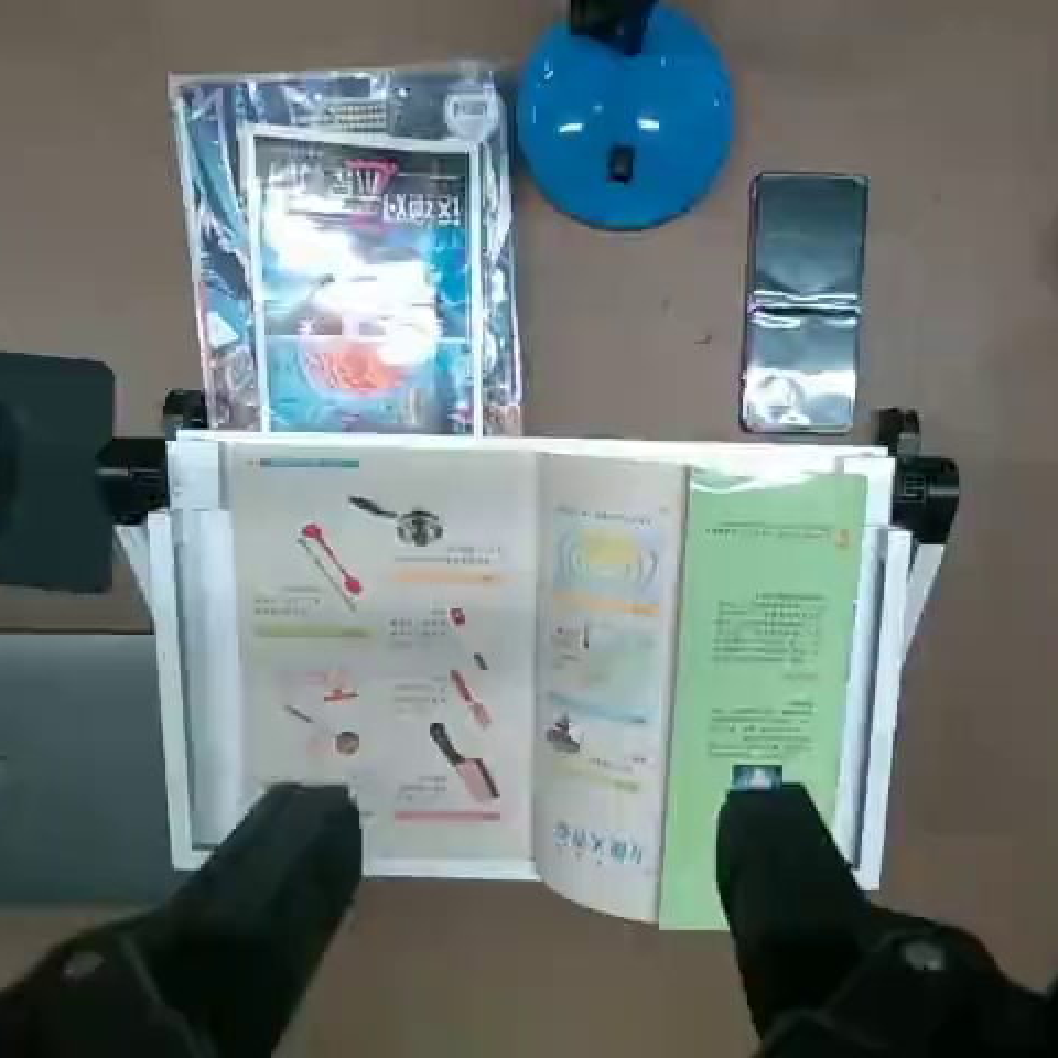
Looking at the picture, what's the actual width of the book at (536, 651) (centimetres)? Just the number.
33.0
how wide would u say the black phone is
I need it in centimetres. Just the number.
7.5
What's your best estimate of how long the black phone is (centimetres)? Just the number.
16.6
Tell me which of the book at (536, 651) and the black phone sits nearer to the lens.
book
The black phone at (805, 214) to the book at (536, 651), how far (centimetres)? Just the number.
33.1
